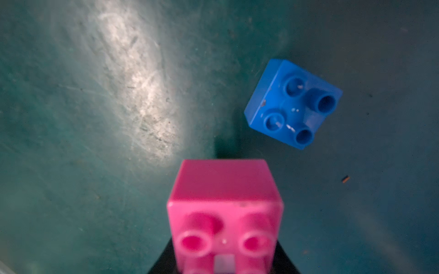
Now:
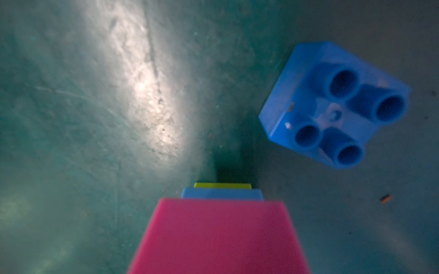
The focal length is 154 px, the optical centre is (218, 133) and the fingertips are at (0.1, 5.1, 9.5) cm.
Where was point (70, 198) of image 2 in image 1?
[85, 182]
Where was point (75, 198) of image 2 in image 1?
[89, 182]
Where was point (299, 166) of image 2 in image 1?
[276, 152]
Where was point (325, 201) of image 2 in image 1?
[298, 181]
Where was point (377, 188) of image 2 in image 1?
[338, 171]
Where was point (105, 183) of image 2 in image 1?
[117, 168]
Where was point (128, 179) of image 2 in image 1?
[137, 164]
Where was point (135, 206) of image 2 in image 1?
[142, 189]
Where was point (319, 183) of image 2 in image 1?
[293, 166]
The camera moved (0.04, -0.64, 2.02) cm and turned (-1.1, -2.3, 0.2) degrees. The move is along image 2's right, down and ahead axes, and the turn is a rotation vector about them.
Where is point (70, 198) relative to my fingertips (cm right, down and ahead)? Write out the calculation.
Match in image 1: (85, 182)
Lens distortion: small
Corrected for the turn = (85, 182) rotated by (1.1, 2.3, -0.2) degrees = (96, 178)
Disparity in x = 96 − 70 = 26 px
Pixels from centre = 96 − 218 = -122 px
Depth = (focal length × move right − pixels from centre × move ahead) ÷ disparity = (154 × 0.04 − (-122) × 2.02) ÷ 26 = (6.16 − (-246.44)) ÷ 26 = 252.6 ÷ 26 = 9.7 cm
Right of the camera ≈ -9.3 cm
Down from the camera ≈ 3.8 cm
From the fingertips = (right, down, depth) − fingertips = (-9.3, 3.8, 9.7) − (0.1, 5.1, 9.5) = (-9.4, -1.3, 0.2) cm
Would closing now pinch that exact spot? no
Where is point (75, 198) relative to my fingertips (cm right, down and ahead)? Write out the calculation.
Match in image 1: (89, 182)
Lens distortion: small
Corrected for the turn = (89, 182) rotated by (1.1, 2.3, -0.2) degrees = (100, 178)
Disparity in x = 100 − 75 = 25 px
Pixels from centre = 100 − 218 = -118 px
Depth = (focal length × move right − pixels from centre × move ahead) ÷ disparity = (154 × 0.04 − (-118) × 2.02) ÷ 25 = (6.16 − (-238.36)) ÷ 25 = 244.52 ÷ 25 = 9.8 cm
Right of the camera ≈ -9.1 cm
Down from the camera ≈ 3.9 cm
From the fingertips = (right, down, depth) − fingertips = (-9.1, 3.9, 9.8) − (0.1, 5.1, 9.5) = (-9.2, -1.2, 0.3) cm
Would closing now pinch that exact spot? no
